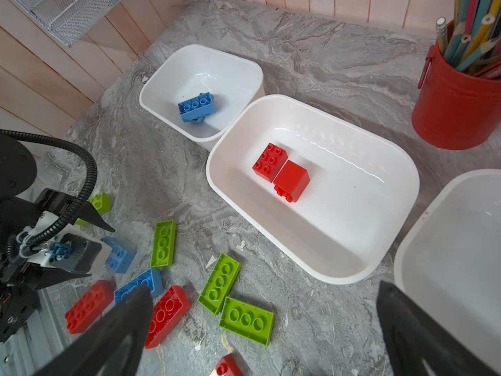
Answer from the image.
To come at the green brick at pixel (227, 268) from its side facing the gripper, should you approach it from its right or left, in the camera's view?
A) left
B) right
B
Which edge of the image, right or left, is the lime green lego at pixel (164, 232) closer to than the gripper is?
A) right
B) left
B
